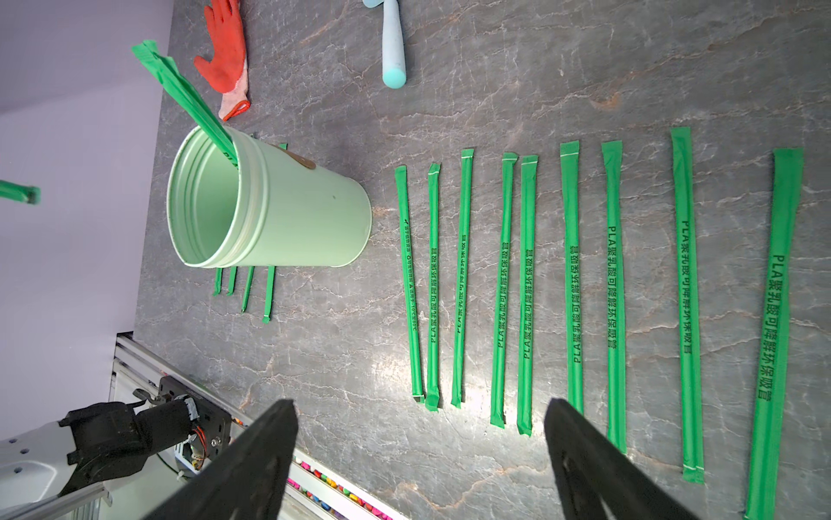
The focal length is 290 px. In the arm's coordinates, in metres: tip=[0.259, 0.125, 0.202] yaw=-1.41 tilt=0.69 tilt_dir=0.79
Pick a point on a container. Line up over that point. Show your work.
Container: at (305, 216)
Going straight down, the gripper lands at: (509, 328)
Error right in the image ≈ -0.158 m
Error up in the image ≈ 0.092 m
Image right, in the arm's axes = (cos(yaw), sin(yaw)) = (cos(-1.41), sin(-1.41)) = (0.160, -0.987)
Image up, in the arm's axes = (-sin(yaw), cos(yaw)) = (0.987, 0.160)
Move = error right × image right + error up × image up = -0.158 × (0.160, -0.987) + 0.092 × (0.987, 0.160) = (0.066, 0.171) m
Target = tip + move = (0.259, 0.125) + (0.066, 0.171) = (0.325, 0.296) m
Distance to move = √(0.066² + 0.171²) = 0.183 m
Lined up already (within 0.02 m)? 0.183 ≥ 0.02, so no
